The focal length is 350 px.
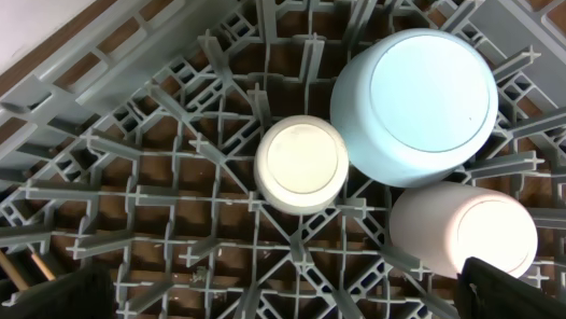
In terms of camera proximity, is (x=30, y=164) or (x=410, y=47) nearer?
(x=410, y=47)

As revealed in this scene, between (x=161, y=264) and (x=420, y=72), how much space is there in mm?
264

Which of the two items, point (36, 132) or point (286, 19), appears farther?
point (286, 19)

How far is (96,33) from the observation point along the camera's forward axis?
0.805 feet

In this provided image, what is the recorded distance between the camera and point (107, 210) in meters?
0.321

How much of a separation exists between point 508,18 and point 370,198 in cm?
18.8

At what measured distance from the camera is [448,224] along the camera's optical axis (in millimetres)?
223

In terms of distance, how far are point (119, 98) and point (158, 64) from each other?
47mm

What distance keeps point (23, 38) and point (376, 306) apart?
403 mm

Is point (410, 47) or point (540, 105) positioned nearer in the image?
point (410, 47)

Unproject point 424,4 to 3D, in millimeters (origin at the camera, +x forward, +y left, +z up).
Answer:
(338, -136, 149)

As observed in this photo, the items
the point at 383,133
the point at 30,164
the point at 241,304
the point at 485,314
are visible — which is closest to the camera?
the point at 485,314

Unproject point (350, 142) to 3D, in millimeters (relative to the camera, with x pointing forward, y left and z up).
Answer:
(263, -50, 12)

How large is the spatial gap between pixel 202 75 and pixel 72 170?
14.7cm

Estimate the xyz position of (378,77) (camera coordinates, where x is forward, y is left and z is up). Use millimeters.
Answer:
(233, -63, 55)

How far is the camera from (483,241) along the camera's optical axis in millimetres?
216

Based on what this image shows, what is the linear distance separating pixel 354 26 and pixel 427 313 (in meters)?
0.249

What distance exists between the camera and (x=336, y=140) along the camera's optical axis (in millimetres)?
223

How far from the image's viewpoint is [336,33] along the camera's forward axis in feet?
1.104

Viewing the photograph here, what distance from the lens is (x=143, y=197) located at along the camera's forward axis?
0.302 m

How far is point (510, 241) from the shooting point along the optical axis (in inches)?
8.39

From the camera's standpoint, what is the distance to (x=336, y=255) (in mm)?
307

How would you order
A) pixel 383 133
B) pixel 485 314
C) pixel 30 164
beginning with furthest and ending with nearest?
pixel 30 164 → pixel 383 133 → pixel 485 314
